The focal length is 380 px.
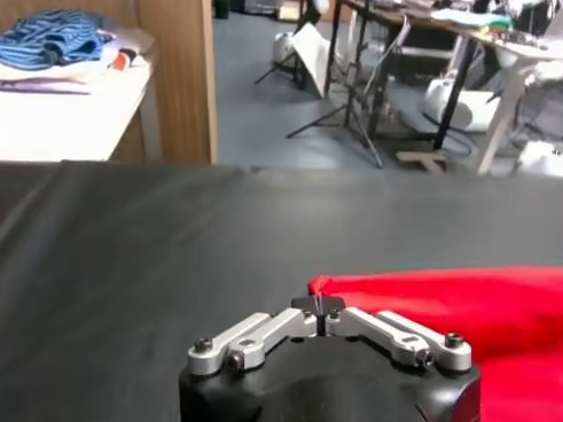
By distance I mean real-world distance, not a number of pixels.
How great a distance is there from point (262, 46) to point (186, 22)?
3558 millimetres

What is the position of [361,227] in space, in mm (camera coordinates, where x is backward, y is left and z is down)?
(-408, -88, 18)

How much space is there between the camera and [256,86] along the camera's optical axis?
3082 mm

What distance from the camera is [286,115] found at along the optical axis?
266.0 centimetres

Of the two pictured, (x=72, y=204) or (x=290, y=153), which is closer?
(x=72, y=204)

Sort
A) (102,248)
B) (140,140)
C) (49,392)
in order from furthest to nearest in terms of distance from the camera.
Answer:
(140,140) > (102,248) > (49,392)

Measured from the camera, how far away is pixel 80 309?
0.30 m

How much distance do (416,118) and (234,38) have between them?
2435 millimetres

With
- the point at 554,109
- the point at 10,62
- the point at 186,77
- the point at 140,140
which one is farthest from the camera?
the point at 554,109

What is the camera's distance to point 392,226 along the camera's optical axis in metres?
0.41

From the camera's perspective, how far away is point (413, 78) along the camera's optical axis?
3.65 meters

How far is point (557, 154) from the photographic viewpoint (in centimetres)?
185.2

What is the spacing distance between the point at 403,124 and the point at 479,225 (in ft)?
8.06

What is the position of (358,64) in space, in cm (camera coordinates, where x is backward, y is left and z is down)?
(-207.7, -43.1, -81.5)

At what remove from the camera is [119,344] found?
10.86 inches

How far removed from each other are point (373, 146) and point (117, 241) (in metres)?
2.17

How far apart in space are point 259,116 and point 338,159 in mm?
728

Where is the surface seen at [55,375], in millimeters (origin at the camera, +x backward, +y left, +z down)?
(-255, 149, 109)

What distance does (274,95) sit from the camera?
9.687 ft

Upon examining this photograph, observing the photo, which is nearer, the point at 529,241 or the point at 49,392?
the point at 49,392

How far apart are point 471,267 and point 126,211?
359 millimetres

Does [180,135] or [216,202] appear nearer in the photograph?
[216,202]

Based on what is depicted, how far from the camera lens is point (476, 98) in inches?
101.54
